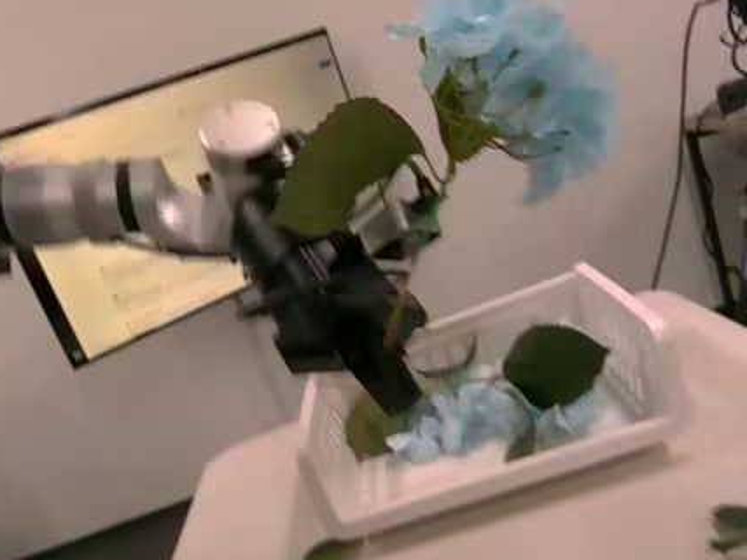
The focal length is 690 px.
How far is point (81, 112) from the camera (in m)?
1.832
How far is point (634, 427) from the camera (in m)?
0.625
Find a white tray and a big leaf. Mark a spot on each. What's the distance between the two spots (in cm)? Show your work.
White tray: pixel (642, 371), depth ≈ 67.7 cm
Big leaf: pixel (544, 368), depth ≈ 72.6 cm
Gap across the image ≈ 8.1 cm
Depth gap = 72.6 - 67.7 = 4.9 cm
Straight-line distance = sqrt(gap across the image^2 + depth gap^2) = sqrt(8.1^2 + 4.9^2) = 9.5 cm
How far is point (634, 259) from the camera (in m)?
2.353
